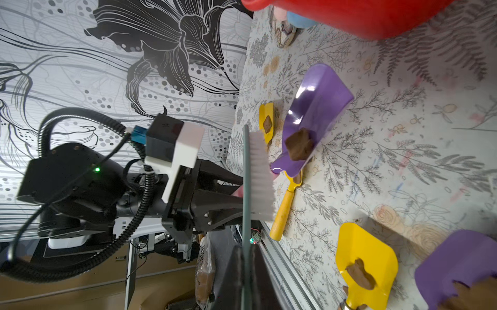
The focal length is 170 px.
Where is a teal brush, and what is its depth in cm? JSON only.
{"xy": [259, 208], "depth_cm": 10.7}
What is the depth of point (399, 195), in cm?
20.0
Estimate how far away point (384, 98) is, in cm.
22.1
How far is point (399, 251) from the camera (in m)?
0.20
